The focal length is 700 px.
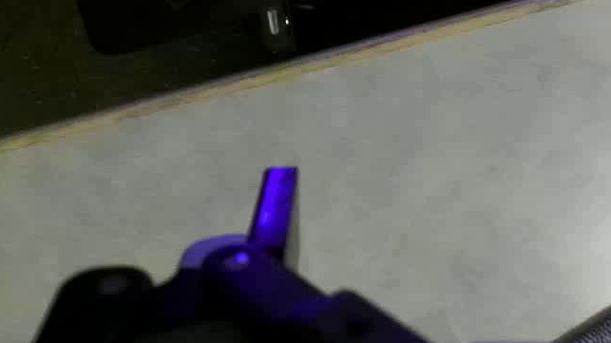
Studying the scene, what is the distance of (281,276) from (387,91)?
0.387m

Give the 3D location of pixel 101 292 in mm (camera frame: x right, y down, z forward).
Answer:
(-30, 18, 109)

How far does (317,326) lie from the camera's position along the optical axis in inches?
3.69

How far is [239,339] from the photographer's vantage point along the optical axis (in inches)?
4.51

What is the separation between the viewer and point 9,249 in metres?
0.599

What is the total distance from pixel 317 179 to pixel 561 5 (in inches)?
8.27

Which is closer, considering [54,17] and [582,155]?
[582,155]

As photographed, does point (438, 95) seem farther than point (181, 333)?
Yes

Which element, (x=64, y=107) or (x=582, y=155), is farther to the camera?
(x=64, y=107)

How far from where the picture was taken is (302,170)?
517 mm

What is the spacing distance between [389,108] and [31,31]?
46.12 inches

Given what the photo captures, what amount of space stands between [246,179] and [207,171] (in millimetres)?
31

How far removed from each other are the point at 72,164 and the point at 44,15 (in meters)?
0.991

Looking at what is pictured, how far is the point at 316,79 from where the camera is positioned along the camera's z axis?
1.642 ft

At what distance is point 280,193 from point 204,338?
3.7cm

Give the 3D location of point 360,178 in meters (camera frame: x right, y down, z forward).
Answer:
(0.040, 0.005, 0.506)

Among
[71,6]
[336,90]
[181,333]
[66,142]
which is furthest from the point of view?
[71,6]

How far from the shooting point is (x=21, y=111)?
1.500 m

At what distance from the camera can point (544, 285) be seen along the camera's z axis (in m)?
0.487

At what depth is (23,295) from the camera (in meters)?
0.604

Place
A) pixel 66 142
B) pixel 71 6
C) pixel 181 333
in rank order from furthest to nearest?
pixel 71 6, pixel 66 142, pixel 181 333

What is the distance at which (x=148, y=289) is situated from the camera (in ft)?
0.372

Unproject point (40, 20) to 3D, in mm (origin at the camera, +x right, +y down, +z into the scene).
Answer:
(-536, -309, 1448)
